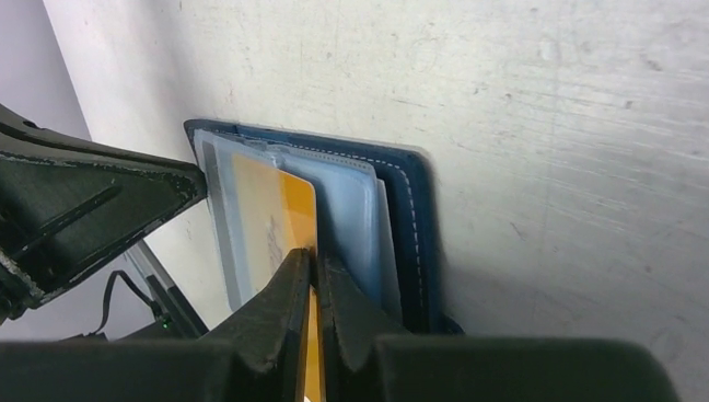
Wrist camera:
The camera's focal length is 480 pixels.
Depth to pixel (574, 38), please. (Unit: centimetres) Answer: 7.2 centimetres
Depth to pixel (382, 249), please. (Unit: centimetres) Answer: 12.3 centimetres
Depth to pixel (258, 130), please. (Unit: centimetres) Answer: 17.1 centimetres
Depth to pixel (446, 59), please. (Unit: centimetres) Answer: 9.3 centimetres
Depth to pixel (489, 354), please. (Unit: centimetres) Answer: 3.4 centimetres
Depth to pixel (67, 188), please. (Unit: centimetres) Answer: 18.7 centimetres
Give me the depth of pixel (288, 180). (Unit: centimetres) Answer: 15.1 centimetres
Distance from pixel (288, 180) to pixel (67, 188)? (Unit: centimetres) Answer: 10.3 centimetres
